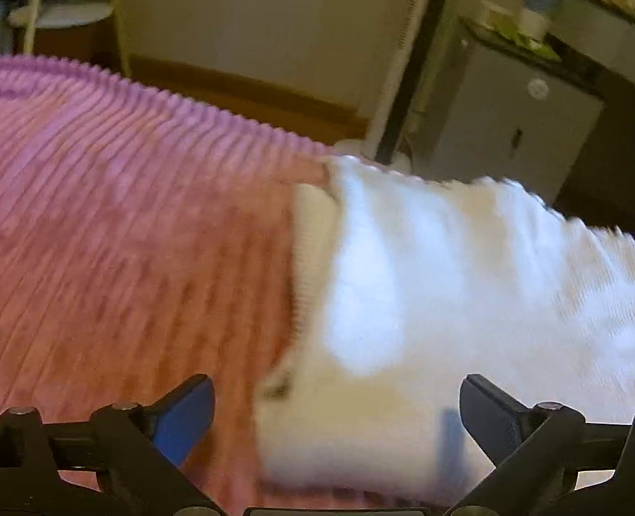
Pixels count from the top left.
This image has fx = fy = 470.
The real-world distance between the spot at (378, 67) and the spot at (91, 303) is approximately 1.6 m.
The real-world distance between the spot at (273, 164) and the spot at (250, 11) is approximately 1.4 m.
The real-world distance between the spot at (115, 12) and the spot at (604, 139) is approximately 1.9 m.
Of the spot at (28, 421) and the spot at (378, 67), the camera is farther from the spot at (378, 67).
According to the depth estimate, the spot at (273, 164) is 0.3 m from the camera.
